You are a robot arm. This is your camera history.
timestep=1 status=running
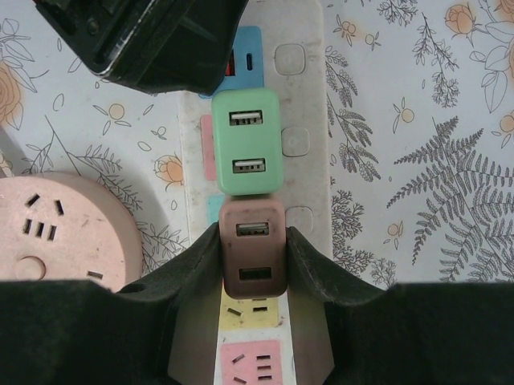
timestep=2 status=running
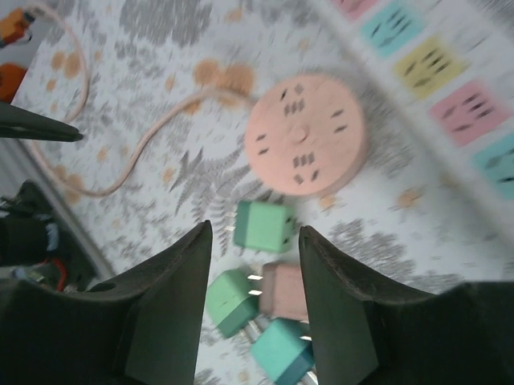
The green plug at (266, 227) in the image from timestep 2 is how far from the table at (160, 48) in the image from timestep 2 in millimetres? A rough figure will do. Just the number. 263
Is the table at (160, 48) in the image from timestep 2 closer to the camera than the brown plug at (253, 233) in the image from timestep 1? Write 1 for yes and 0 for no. 0
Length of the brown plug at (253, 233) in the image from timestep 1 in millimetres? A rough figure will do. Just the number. 40
